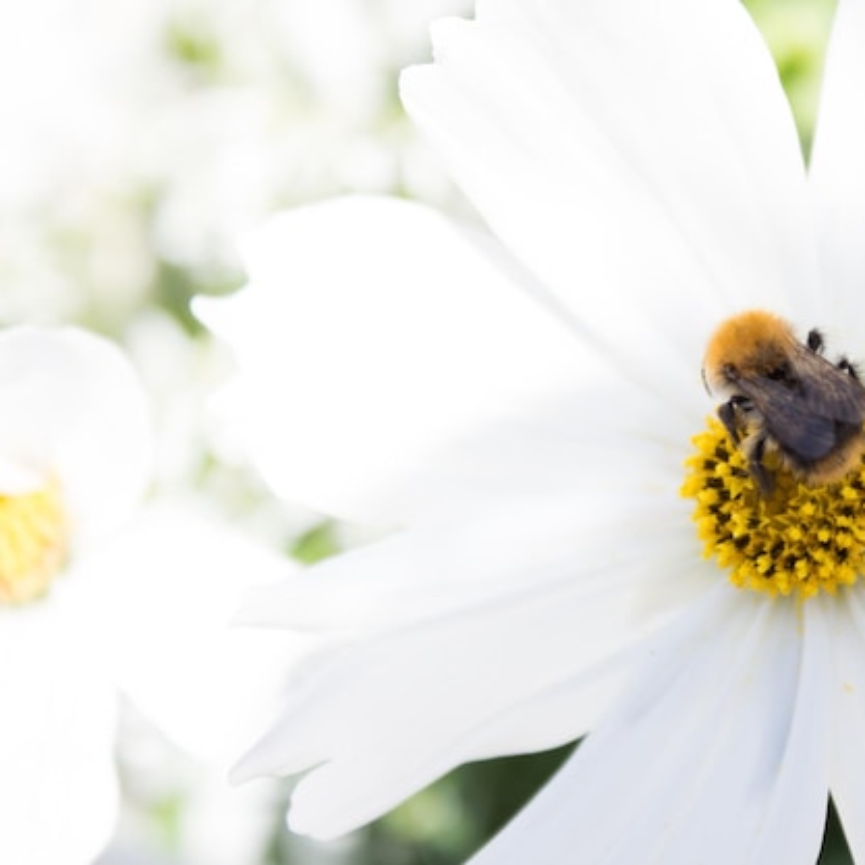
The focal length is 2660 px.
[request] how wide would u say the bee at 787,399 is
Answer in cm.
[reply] 0.8 cm
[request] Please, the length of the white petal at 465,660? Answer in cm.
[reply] 3.1 cm
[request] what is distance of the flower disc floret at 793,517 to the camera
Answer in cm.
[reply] 16.4 cm
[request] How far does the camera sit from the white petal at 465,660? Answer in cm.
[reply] 16.5 cm
